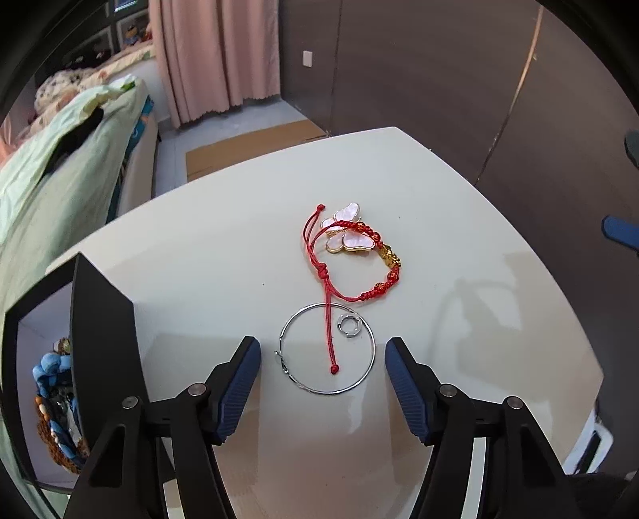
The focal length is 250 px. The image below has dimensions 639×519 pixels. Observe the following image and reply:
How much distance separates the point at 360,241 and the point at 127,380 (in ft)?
0.52

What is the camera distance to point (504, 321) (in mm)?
130

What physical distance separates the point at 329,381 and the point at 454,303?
8.9cm

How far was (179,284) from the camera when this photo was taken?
13.8 centimetres

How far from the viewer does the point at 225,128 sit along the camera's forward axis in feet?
3.64

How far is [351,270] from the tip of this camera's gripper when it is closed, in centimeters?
4.6

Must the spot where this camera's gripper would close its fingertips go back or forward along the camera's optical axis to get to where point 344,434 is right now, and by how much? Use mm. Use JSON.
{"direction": "back", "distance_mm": 29}

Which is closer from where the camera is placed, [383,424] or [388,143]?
[383,424]

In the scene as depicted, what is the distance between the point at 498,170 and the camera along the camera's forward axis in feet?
1.37

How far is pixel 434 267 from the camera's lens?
15.0cm

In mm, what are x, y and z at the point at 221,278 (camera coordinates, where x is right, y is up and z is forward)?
(-61, -1, 142)

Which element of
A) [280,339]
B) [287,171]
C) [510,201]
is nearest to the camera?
[280,339]

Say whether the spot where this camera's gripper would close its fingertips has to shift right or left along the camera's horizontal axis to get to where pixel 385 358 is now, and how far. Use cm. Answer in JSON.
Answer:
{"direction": "right", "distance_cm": 3.3}

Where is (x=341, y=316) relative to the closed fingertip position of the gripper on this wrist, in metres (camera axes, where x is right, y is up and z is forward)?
(0.011, 0.013, 0.002)

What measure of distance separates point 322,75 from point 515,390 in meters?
1.24

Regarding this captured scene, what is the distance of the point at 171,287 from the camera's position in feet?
0.45

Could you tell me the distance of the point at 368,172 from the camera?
196 mm

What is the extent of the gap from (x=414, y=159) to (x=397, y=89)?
0.59 metres

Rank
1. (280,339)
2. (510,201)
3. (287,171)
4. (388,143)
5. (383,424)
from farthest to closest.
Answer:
(510,201), (388,143), (287,171), (280,339), (383,424)

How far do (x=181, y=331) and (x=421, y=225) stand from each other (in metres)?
0.17

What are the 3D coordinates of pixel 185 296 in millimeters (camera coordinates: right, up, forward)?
(-83, -11, 135)

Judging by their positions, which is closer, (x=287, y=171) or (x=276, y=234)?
(x=276, y=234)

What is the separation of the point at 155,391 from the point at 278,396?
72 millimetres

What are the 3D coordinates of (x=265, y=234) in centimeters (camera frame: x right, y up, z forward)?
(-3.7, 2.8, 15.9)

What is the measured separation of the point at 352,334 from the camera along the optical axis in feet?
0.42

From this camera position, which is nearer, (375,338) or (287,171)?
(375,338)

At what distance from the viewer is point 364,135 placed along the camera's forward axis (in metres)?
0.23
